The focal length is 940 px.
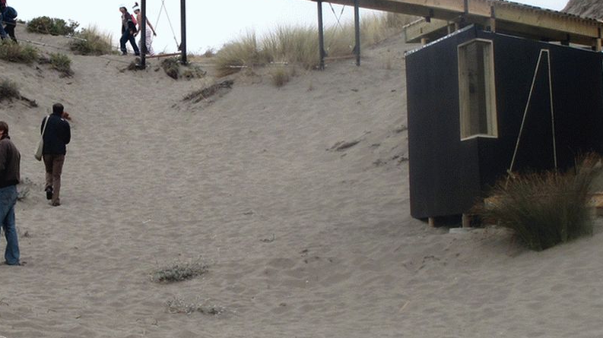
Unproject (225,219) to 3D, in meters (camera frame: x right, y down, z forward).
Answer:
(-1.32, 0.87, 16.22)

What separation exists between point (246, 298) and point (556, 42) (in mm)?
10490

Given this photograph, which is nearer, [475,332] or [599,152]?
[475,332]

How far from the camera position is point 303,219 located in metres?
15.6

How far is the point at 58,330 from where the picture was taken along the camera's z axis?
8420 mm

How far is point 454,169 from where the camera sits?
13.1 metres

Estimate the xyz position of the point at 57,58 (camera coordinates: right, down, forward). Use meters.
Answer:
(-7.15, -3.24, 26.88)

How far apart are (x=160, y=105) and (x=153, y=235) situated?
11772mm

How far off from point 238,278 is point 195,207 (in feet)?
16.5

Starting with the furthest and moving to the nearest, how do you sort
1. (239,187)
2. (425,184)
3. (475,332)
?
(239,187) > (425,184) > (475,332)

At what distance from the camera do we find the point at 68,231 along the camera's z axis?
14745 mm

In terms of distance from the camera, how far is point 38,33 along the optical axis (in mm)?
34274

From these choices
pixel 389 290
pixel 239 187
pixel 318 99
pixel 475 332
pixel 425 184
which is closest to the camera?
pixel 475 332

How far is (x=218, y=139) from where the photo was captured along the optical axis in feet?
73.8

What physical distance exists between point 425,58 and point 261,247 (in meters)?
3.69

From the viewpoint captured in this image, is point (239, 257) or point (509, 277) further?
point (239, 257)

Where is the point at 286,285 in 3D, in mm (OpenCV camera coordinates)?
(-202, 1483, 12061)

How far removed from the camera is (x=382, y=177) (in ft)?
57.7

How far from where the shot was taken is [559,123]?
13993mm

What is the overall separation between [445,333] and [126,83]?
19.5 meters

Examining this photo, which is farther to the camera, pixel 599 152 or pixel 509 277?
pixel 599 152

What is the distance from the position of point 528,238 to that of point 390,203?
13.2ft

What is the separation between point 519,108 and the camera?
13218mm
